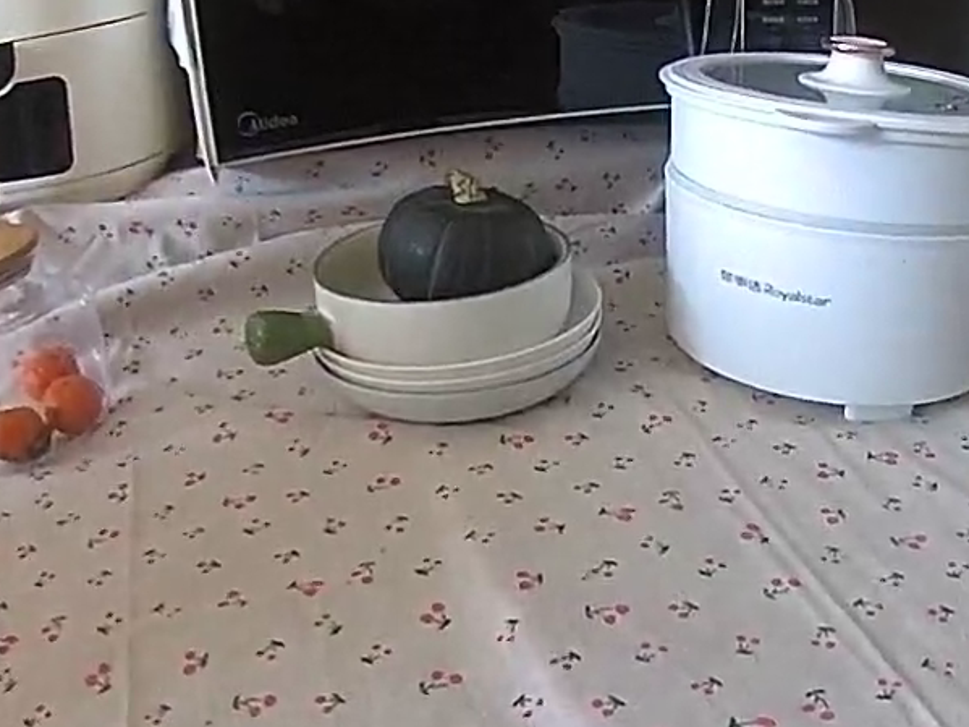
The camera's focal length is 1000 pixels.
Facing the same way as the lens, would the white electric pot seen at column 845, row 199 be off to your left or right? right
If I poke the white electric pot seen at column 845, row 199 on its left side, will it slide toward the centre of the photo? no
